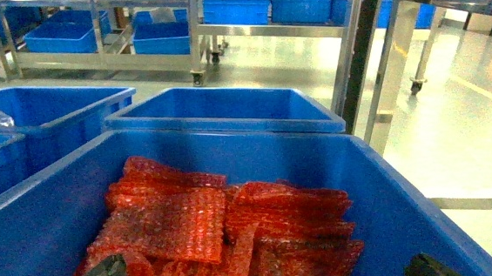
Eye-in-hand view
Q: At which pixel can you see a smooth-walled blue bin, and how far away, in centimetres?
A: 26,232, 29.4 centimeters
